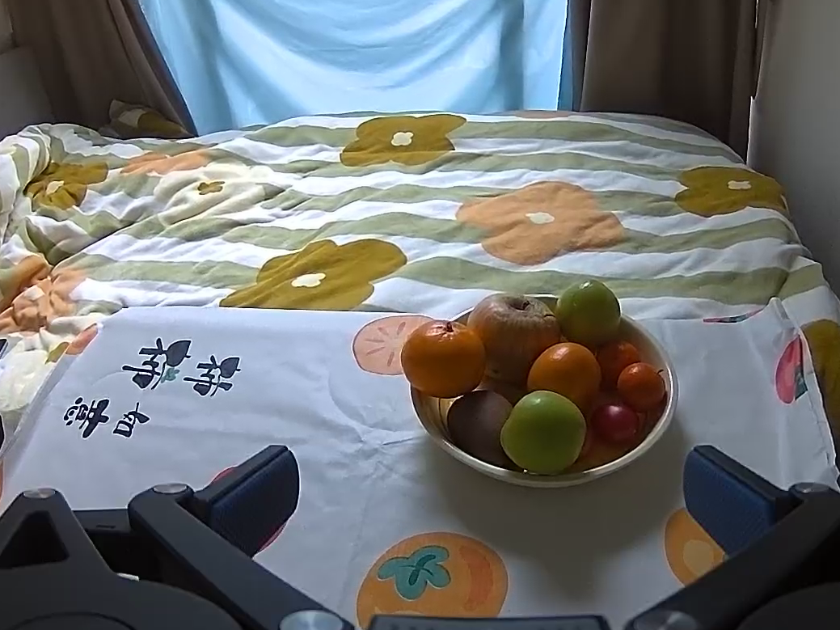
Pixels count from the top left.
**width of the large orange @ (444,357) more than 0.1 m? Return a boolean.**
False

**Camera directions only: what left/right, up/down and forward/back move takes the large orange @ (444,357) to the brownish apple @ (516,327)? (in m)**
Right 0.051 m; up 0.019 m; forward 0.030 m

